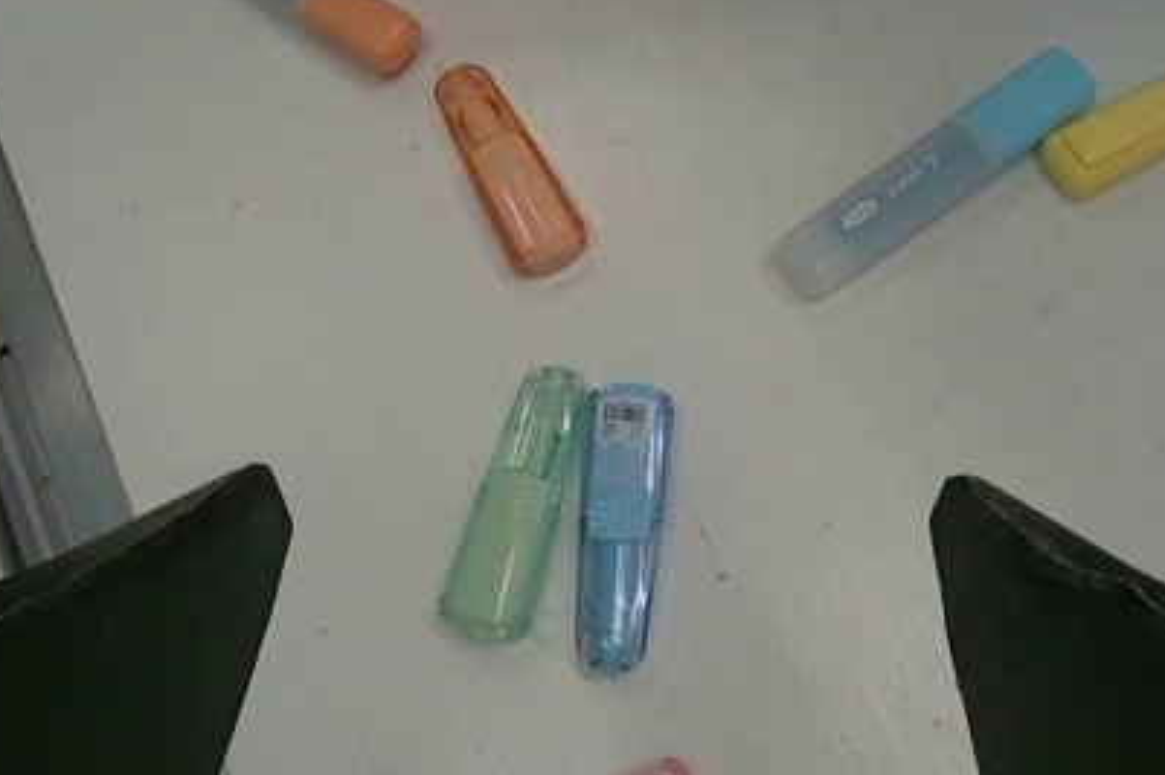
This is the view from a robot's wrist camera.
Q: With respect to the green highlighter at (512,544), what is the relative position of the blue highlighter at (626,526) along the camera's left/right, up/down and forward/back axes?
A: Right by 0.033 m / up by 0.005 m / back by 0.001 m
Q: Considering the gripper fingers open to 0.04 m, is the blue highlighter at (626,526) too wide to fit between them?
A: No
